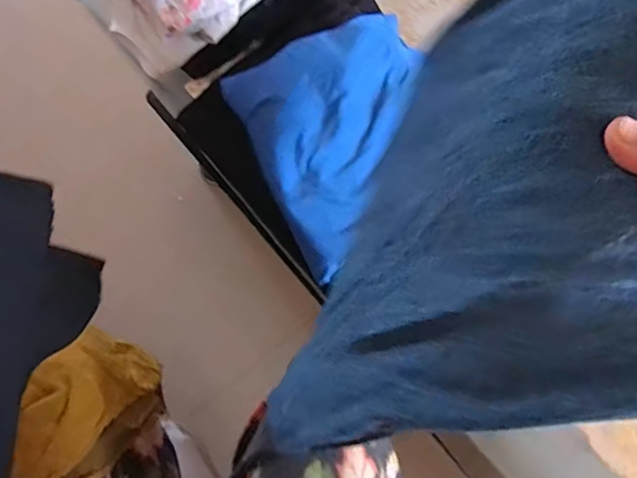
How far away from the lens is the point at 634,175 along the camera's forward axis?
0.855 ft

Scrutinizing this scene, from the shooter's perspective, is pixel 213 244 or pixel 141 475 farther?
pixel 213 244

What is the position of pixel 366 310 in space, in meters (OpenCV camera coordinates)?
(0.030, 0.046, 0.365)

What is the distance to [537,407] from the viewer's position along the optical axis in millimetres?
264

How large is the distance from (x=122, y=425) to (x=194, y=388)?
53.3cm

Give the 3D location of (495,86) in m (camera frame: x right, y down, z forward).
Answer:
(0.105, -0.093, 0.322)

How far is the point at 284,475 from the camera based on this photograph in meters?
0.49

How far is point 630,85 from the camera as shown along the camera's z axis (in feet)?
0.88

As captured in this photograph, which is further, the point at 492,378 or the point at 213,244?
the point at 213,244

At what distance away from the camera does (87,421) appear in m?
0.54

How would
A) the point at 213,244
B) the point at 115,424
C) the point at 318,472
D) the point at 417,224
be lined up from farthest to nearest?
the point at 213,244
the point at 115,424
the point at 318,472
the point at 417,224

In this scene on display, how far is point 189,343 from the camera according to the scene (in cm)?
113.6

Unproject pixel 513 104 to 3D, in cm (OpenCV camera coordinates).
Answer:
(10.7, -7.6, 30.3)

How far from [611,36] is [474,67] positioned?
99mm

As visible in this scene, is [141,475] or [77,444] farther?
[141,475]

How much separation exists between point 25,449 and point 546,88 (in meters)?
0.51

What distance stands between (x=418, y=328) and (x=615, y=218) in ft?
0.37

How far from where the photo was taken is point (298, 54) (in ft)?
1.99

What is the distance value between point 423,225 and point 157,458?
1.525 feet

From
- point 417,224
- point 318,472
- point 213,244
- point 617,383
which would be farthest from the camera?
point 213,244

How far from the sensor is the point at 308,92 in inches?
23.39

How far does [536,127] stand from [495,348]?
0.384ft

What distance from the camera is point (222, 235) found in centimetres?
117.6
